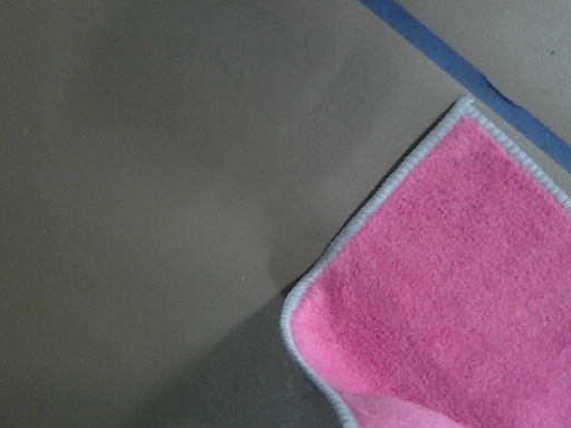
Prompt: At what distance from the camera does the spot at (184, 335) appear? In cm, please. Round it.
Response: 24 cm

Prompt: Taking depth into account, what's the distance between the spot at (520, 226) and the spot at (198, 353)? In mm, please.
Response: 160 mm

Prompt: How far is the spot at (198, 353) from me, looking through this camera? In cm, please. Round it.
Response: 24 cm

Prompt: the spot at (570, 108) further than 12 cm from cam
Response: yes

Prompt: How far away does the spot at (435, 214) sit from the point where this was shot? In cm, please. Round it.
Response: 23 cm

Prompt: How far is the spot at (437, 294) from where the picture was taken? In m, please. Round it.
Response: 0.24 m

